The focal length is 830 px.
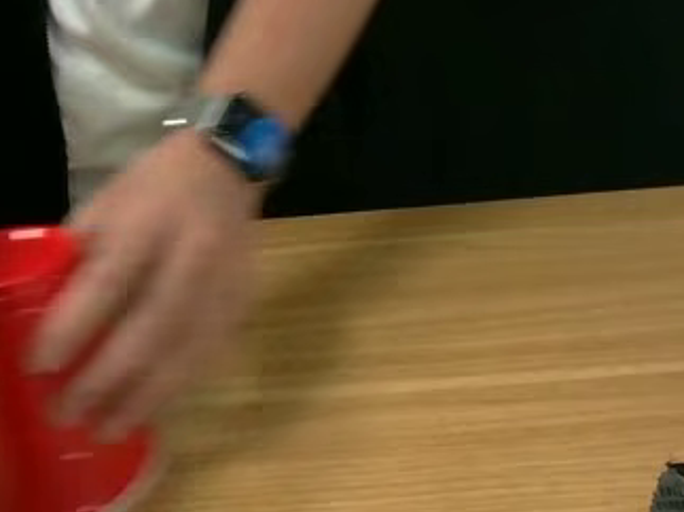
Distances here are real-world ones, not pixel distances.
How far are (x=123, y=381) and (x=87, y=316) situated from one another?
0.032 metres

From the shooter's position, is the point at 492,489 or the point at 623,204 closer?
the point at 492,489

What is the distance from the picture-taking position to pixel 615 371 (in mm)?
441

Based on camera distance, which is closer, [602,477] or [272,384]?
[602,477]

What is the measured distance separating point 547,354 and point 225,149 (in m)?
0.206

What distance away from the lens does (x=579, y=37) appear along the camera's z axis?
781 millimetres

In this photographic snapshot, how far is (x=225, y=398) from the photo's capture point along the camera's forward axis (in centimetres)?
43.5

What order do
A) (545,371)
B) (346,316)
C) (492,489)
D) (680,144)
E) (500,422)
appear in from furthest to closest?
(680,144), (346,316), (545,371), (500,422), (492,489)

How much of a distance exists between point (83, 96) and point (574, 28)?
0.454m

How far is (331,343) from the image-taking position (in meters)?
0.477

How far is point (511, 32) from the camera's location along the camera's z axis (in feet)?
2.539

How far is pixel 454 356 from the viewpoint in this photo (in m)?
0.460

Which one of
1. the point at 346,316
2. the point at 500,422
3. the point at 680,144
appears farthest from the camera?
the point at 680,144

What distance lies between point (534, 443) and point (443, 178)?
18.20 inches

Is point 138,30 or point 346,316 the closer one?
point 346,316

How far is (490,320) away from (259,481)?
0.587 feet

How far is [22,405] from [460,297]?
281mm

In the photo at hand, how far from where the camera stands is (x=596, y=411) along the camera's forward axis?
1.355 ft

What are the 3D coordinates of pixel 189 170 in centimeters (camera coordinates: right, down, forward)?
(-7.1, -4.0, 37.4)

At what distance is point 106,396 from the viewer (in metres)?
0.330

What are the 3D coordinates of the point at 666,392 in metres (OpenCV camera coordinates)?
(0.156, 0.066, 0.423)

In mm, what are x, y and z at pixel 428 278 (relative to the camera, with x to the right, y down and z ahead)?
(55, 14, 544)

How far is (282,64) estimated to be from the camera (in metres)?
0.434
